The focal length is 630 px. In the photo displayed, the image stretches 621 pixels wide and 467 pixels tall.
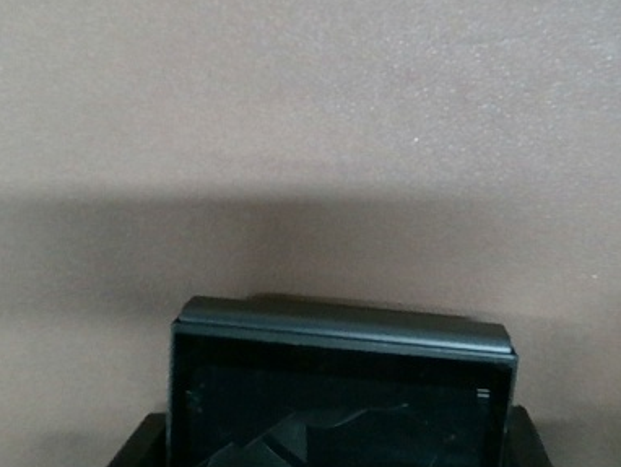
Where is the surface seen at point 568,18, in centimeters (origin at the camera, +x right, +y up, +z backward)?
(5.9, 4.9, -13.7)

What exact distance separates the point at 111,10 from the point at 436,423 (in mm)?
117

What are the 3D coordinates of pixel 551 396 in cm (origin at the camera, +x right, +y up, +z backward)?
(5.9, -4.0, -14.9)

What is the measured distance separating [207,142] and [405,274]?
56 millimetres

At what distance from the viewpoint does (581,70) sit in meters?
0.138

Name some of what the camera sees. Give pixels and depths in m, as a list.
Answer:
- phone [338, 451]: 0.137 m

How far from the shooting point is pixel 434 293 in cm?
14.9

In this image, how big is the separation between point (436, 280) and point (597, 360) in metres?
0.044

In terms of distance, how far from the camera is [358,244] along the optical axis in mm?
149

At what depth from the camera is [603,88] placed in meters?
0.138

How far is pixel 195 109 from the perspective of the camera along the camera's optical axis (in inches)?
5.82

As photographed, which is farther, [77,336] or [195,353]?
[77,336]

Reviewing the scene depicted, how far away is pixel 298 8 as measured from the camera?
5.61 inches

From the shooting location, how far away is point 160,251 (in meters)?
0.153

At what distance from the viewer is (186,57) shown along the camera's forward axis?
0.146 metres

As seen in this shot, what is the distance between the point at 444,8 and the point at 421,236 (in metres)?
0.053

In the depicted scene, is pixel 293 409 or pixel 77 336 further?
pixel 77 336
